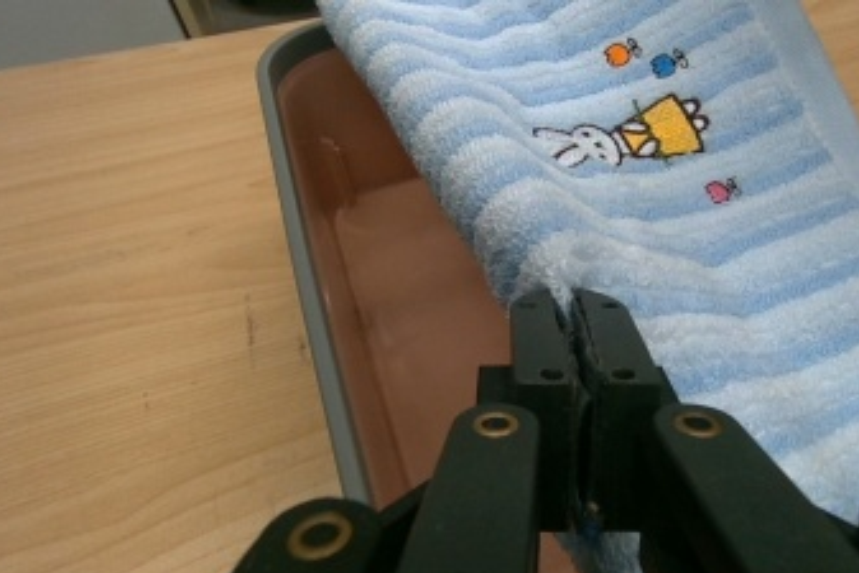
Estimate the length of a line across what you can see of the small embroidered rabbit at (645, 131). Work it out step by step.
Real size ≈ 5.4 cm
Opposite edges: (553, 151), (708, 118)
Apparent size = √((708 - 553)² + (151 - 118)²) = 158 px
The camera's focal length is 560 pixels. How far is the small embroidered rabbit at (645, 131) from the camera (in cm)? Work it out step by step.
Distance from the camera = focal length · real size / apparent size = 560 · 5.4 / 158 = 19.1 cm
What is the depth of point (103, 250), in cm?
27.5
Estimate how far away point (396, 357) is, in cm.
23.6
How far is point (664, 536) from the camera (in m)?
0.07
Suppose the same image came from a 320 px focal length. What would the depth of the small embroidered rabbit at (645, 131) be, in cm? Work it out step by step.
Distance from the camera = focal length · real size / apparent size = 320 · 5.4 / 158 = 10.9 cm
